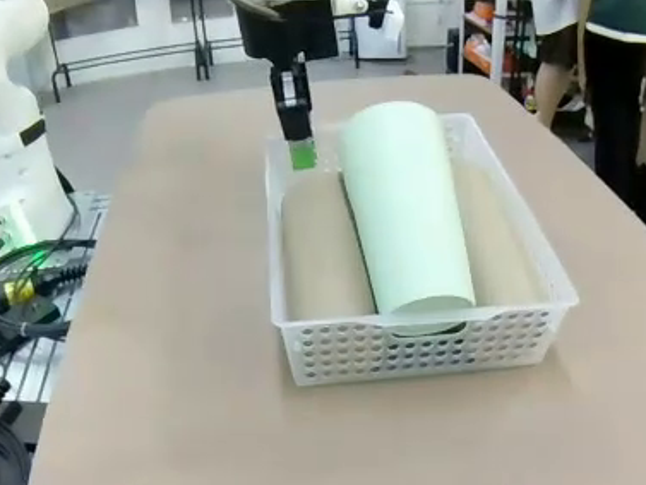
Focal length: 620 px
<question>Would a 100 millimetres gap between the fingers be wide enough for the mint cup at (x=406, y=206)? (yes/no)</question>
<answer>yes</answer>
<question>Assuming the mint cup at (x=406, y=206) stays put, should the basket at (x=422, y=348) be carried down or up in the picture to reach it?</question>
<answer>up</answer>
